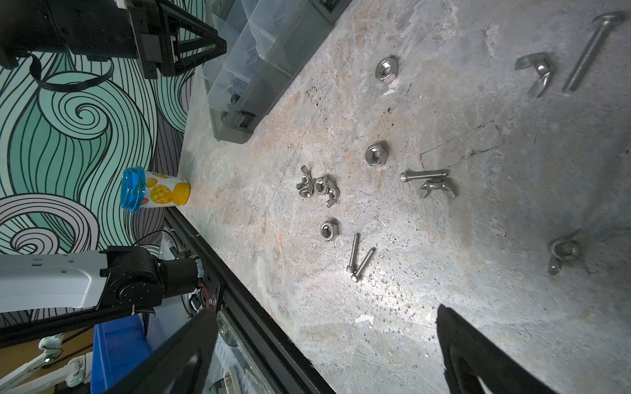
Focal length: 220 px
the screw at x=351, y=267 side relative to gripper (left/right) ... right
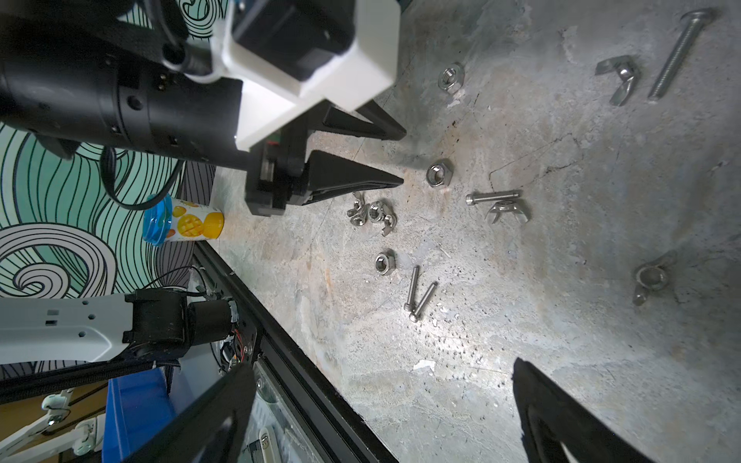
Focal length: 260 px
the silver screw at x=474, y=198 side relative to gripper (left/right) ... right
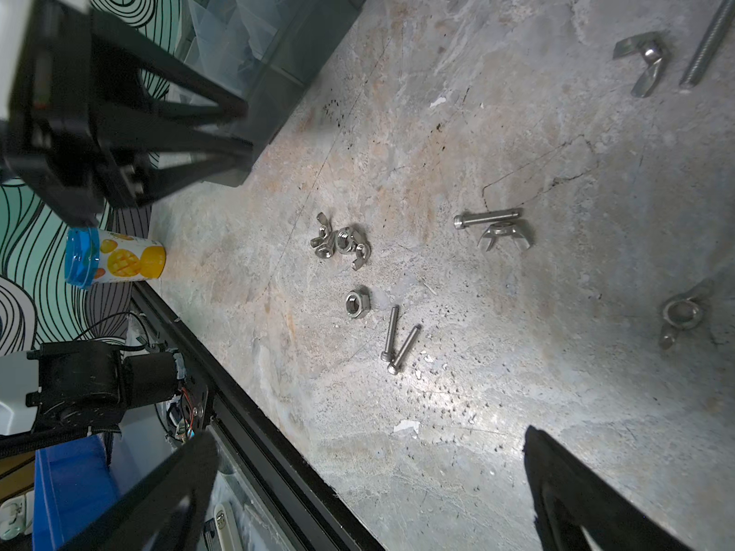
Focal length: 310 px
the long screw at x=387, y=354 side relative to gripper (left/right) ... right
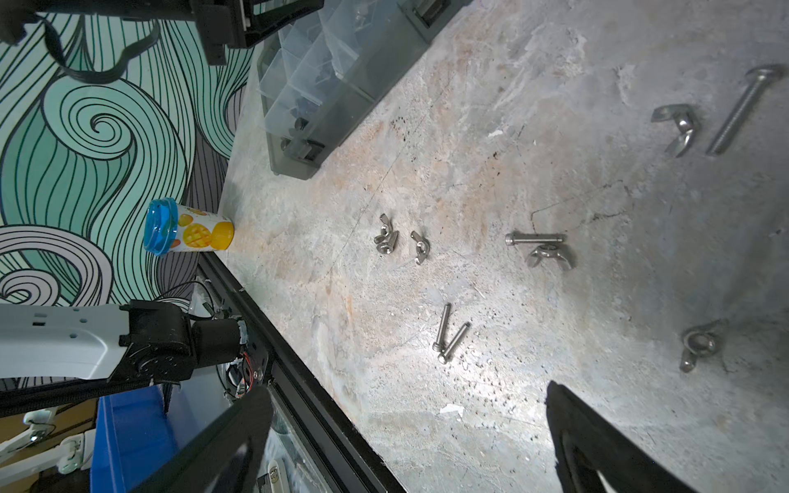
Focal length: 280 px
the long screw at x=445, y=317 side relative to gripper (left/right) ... right
